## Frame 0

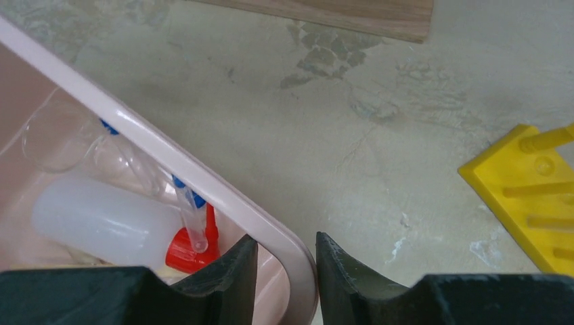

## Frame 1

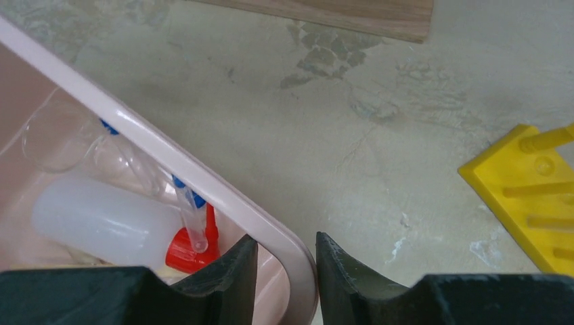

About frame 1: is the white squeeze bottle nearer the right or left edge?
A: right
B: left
B
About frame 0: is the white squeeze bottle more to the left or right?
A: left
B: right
A
